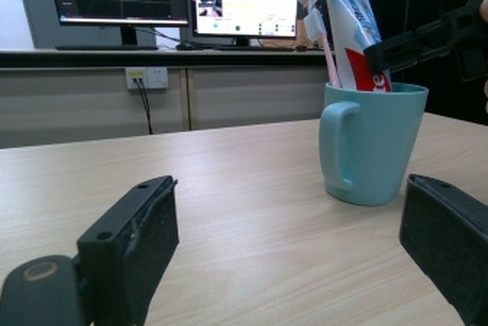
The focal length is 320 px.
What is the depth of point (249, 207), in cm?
27.8
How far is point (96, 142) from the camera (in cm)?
44.2
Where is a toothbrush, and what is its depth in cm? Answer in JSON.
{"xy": [313, 19], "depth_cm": 28.6}
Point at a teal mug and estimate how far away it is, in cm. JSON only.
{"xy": [371, 119], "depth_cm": 24.5}
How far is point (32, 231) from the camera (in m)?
0.239
